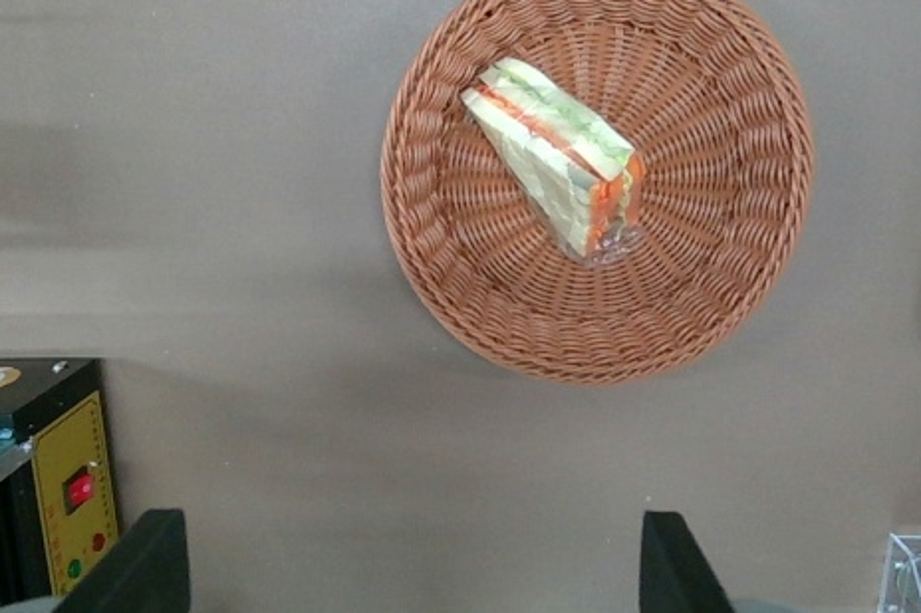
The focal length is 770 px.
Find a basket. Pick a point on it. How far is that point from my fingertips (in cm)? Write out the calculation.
Where the fingertips would meet: pixel (420, 522), depth ≈ 16.3 cm
Basket: pixel (652, 42), depth ≈ 54.3 cm
Ahead = object depth - fingertip depth = 54.3 - 16.3 = 38.0 cm
Right of the fingertips ≈ 13.5 cm
Down from the fingertips ≈ -21.7 cm
Distance = √(ahead² + right² + down²) = √(38.0² + 13.5² + (-21.7)²) = 45.8 cm
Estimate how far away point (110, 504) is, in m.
0.622
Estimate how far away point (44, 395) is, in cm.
53.7
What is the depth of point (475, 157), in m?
0.565
